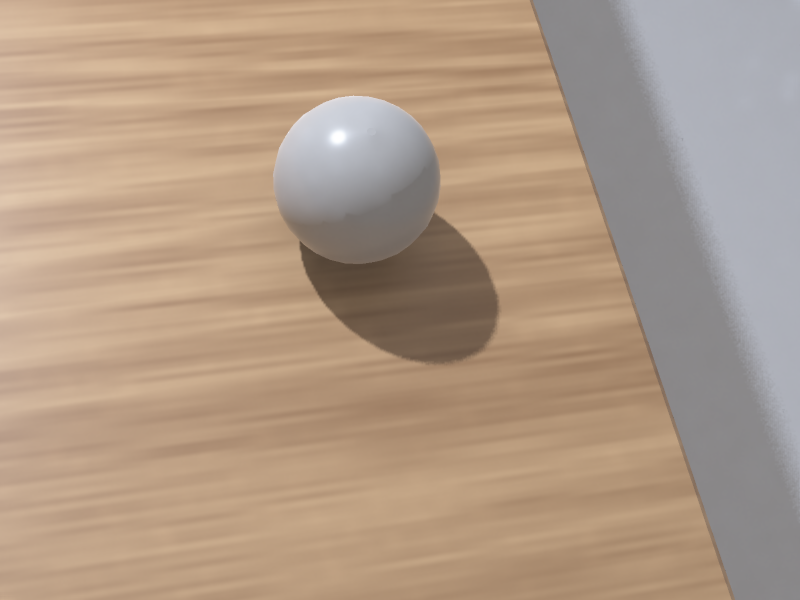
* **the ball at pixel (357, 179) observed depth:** 37.7 cm
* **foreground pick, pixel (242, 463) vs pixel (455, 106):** pixel (242, 463)
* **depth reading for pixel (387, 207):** 38.0 cm
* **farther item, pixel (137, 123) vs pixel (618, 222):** pixel (618, 222)
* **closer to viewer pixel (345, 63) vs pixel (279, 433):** pixel (279, 433)
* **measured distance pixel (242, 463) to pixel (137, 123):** 10.3 cm
